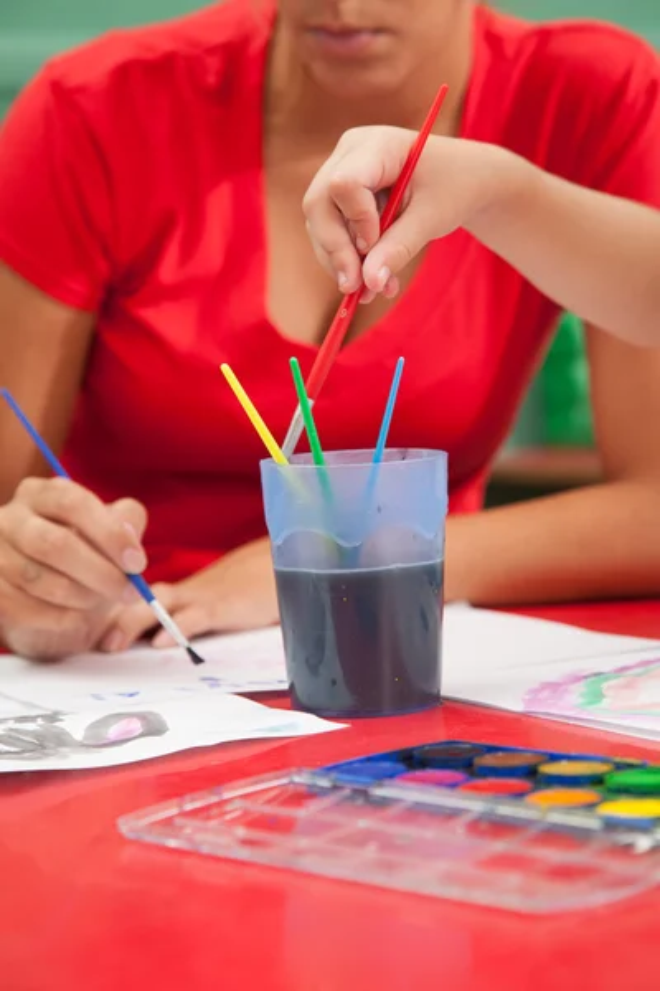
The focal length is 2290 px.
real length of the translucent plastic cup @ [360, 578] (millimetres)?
101 mm
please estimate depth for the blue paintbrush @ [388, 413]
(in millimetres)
878 mm
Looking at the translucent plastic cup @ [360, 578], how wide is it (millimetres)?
64 mm
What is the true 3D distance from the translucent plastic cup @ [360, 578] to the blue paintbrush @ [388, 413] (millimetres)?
64 mm
